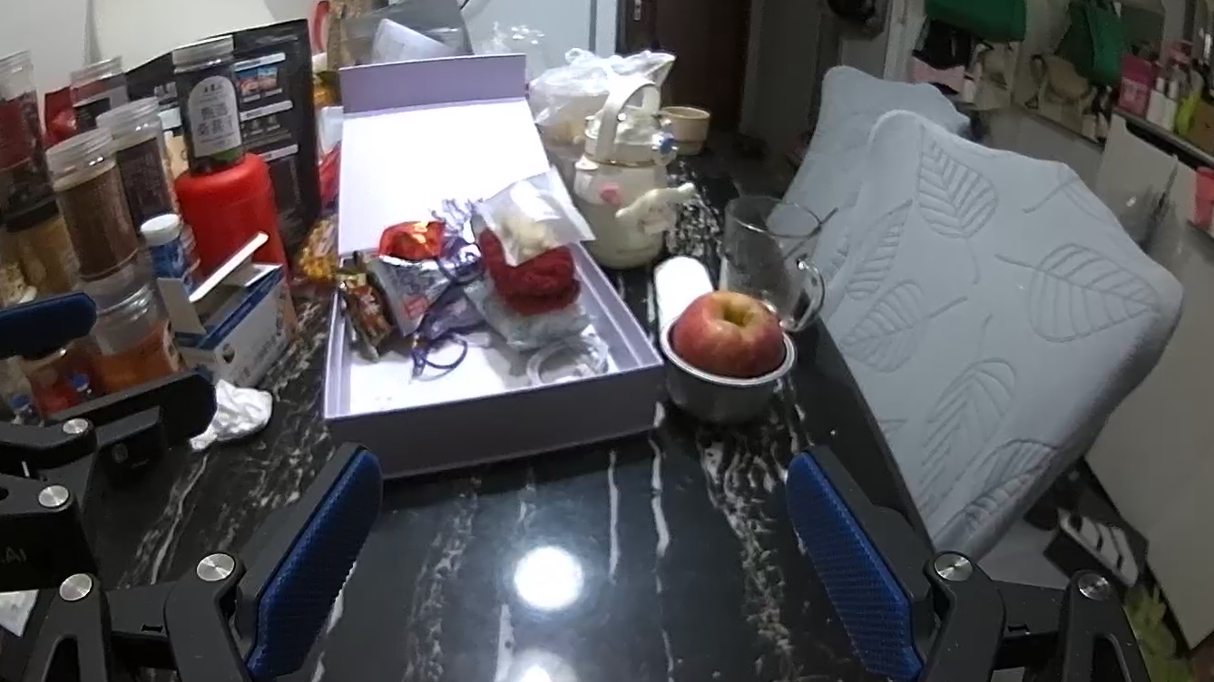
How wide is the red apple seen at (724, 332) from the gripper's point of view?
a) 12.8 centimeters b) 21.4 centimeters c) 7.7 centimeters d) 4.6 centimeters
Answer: c
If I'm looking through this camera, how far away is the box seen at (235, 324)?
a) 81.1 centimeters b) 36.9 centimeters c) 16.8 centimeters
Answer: b
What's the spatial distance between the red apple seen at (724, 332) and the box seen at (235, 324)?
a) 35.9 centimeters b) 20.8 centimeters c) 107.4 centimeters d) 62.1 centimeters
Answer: a
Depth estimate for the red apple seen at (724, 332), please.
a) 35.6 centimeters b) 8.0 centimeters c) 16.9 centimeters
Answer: a
